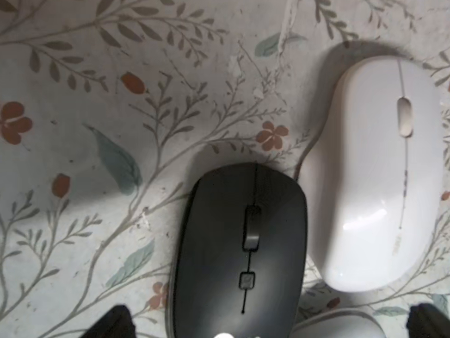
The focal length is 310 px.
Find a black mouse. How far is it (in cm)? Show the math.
Position in the image: (236, 276)
Edges: (176, 259), (301, 284)
Span in the image = sqrt((301 - 176)**2 + (284 - 259)**2) = 127 px
Physical span ~ 5.5 cm
Depth = focal length * physical span / span in the image = 310 * 5.5 / 127 = 13.4 cm
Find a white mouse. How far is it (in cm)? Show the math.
Position in the image: (372, 170)
Edges: (370, 59), (370, 290)
Span in the image = 290 - 59 = 231 px
Physical span ~ 10.0 cm
Depth = focal length * physical span / span in the image = 310 * 10.0 / 231 = 13.4 cm
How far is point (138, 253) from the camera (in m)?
0.14
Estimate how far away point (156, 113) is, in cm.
12.8
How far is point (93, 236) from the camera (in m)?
0.13
